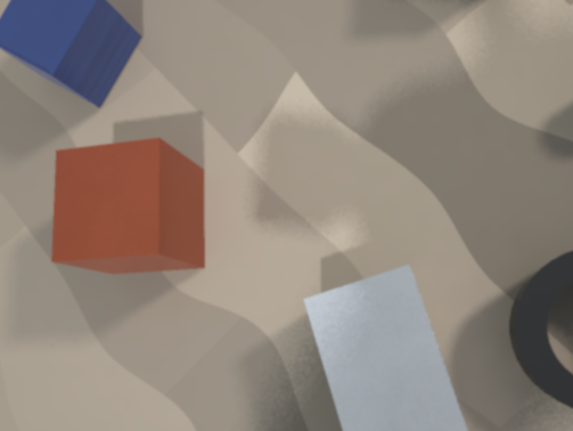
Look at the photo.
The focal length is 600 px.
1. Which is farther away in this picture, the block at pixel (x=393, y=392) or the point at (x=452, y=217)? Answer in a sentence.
Checking the block at pixel (x=393, y=392) against the point at (x=452, y=217), the farther from the camera turns out to be the point at (x=452, y=217).
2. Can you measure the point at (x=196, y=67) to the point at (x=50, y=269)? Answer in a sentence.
The Euclidean distance from the point at (x=196, y=67) to the point at (x=50, y=269) measures 102 millimetres.
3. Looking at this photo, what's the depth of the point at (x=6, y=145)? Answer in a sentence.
The photo places the point at (x=6, y=145) at a depth of 262 millimetres.
